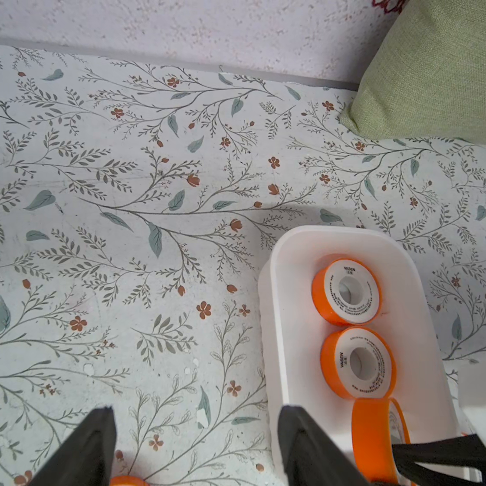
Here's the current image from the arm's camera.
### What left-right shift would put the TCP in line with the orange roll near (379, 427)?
Roughly 13.2 centimeters to the right for the orange roll near (379, 427).

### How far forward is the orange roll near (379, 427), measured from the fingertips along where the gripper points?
About 8.0 centimeters along the axis.

